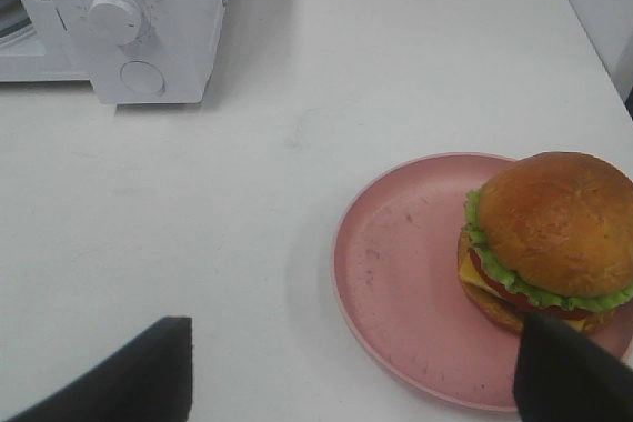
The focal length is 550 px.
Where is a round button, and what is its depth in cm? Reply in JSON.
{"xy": [141, 77], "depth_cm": 48.7}
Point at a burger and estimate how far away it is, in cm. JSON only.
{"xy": [559, 238], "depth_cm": 30.9}
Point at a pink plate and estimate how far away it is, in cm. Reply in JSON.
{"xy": [408, 310], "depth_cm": 38.0}
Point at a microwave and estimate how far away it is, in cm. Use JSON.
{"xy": [129, 29], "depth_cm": 43.2}
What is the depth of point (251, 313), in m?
0.388
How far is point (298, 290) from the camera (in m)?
0.399
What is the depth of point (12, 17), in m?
0.470
